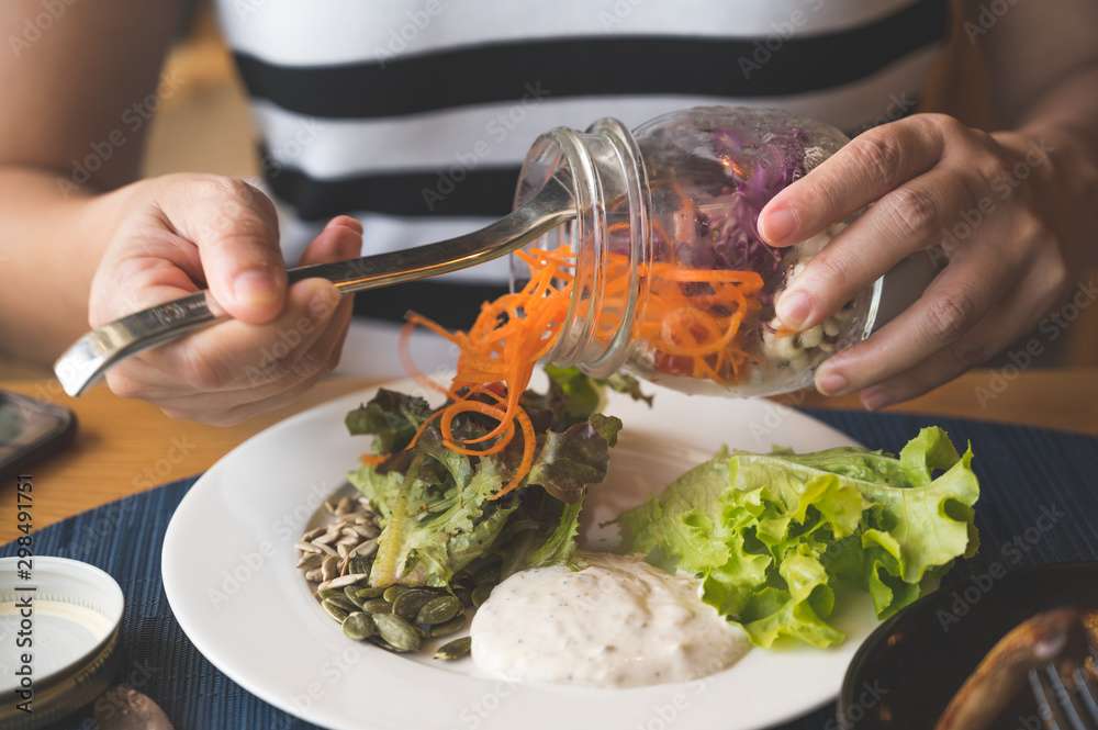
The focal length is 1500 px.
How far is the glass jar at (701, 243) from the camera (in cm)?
51.5
